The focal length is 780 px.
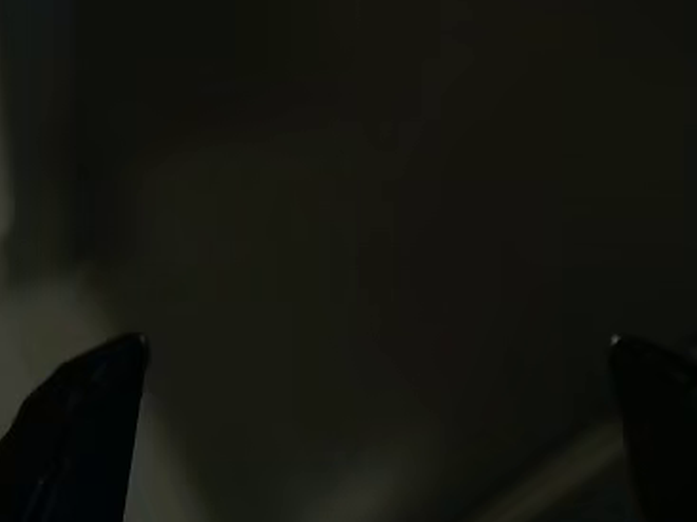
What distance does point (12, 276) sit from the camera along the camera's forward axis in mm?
967

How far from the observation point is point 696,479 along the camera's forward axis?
85mm

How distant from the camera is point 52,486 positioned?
73 mm

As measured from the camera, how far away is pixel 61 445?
7.7 centimetres

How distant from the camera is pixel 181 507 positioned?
863 millimetres

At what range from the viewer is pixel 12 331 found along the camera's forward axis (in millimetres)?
916

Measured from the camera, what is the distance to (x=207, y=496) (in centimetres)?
86.1
